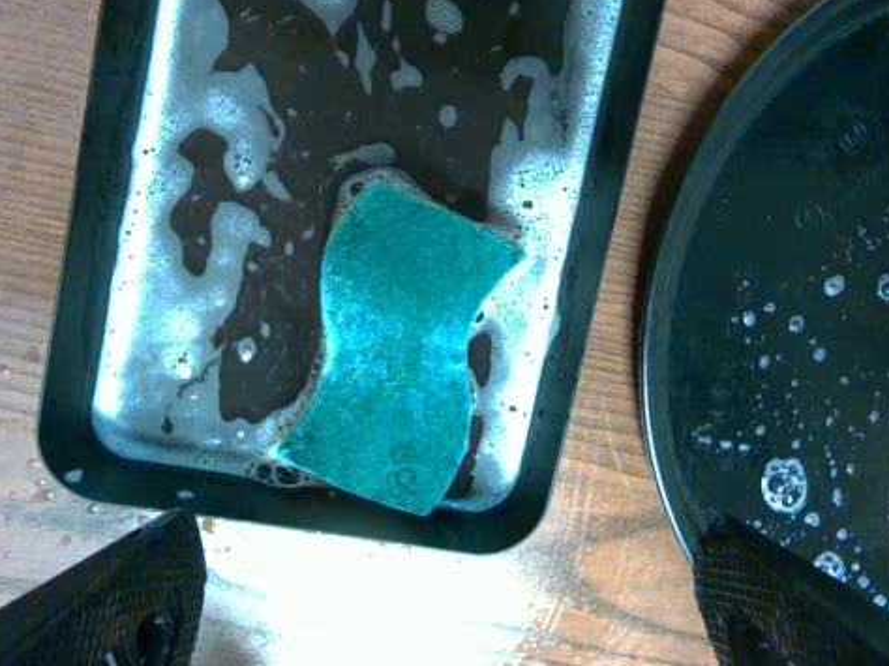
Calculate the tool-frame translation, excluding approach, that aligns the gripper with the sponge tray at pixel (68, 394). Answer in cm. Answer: Shift 14.3 cm left and 5.0 cm down.
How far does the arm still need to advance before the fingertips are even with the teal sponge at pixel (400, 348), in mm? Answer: 135 mm or so.
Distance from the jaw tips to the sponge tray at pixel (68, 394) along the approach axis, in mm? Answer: 121 mm forward.
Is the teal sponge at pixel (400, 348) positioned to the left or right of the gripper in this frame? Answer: Hmm, left.
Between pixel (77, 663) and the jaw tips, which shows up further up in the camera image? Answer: The jaw tips are further up in the camera image.
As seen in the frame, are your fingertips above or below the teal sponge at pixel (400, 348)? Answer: The fingertips appear below the teal sponge at pixel (400, 348) in the frame.
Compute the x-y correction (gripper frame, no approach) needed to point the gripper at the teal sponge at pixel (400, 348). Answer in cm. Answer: It's 1.9 cm left and 3.7 cm down.
